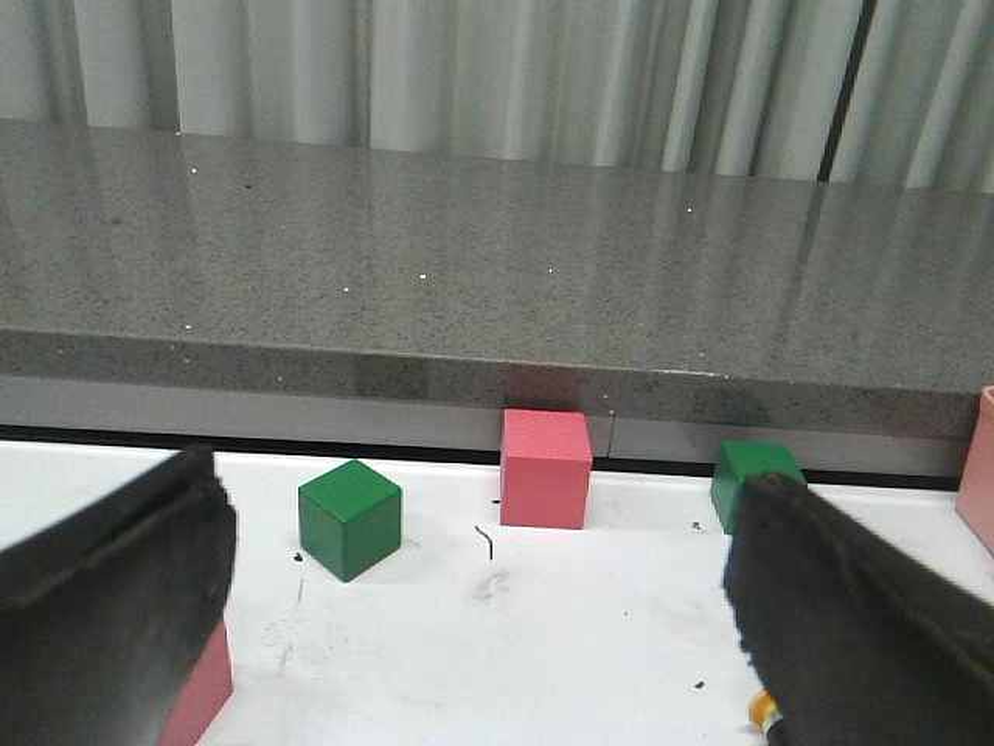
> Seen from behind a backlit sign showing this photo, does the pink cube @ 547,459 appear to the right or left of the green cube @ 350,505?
left
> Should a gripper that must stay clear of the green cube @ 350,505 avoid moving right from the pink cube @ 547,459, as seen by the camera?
no
